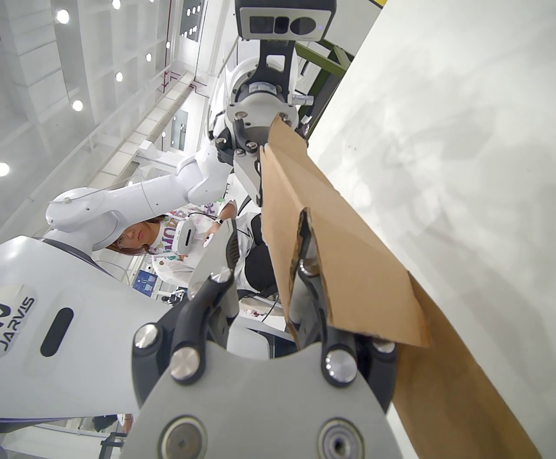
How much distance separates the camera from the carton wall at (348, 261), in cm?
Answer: Approx. 8.5 cm.
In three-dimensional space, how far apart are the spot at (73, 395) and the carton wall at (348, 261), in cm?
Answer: Approx. 45.2 cm.
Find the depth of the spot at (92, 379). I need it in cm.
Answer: Approx. 28.6 cm.
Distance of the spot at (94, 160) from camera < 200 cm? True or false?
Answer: False.
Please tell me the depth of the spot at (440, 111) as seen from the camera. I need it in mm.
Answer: Approx. 220 mm.
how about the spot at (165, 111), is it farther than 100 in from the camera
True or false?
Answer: True.
